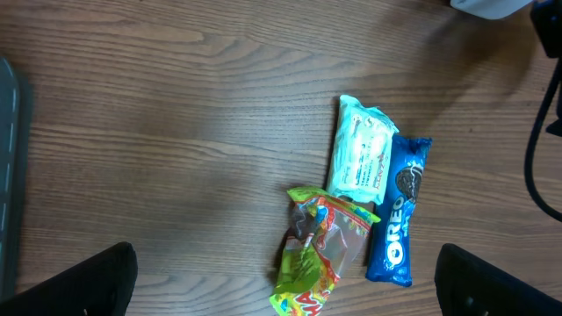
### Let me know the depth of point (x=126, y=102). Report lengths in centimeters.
31.3 centimeters.

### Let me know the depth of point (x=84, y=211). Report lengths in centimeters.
31.2 centimeters.

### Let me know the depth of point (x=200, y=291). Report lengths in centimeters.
34.2 centimeters.

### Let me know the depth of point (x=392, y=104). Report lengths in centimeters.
37.6 centimeters.

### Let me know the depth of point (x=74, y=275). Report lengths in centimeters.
7.2 centimeters.

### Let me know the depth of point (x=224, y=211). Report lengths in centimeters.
34.2 centimeters.

